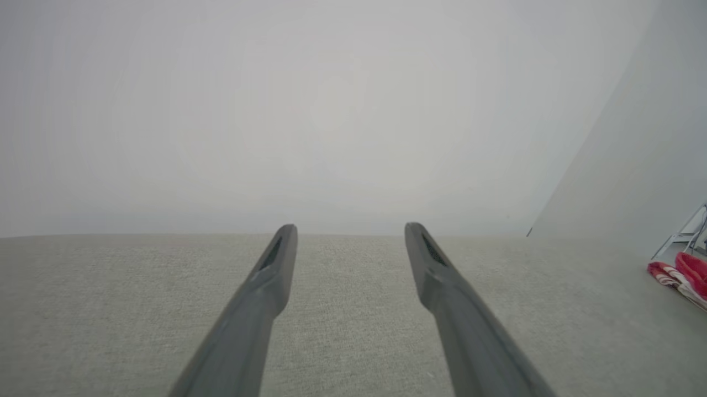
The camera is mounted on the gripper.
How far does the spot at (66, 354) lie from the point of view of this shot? It's roughly 6.8 in from the lens.
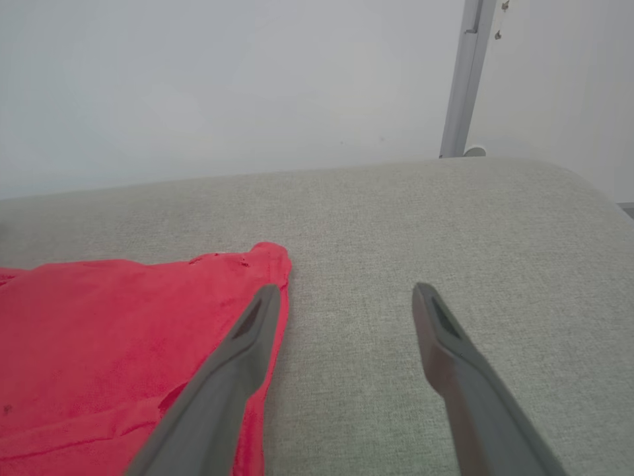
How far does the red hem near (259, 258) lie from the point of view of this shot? It's roughly 9.1 in from the lens.
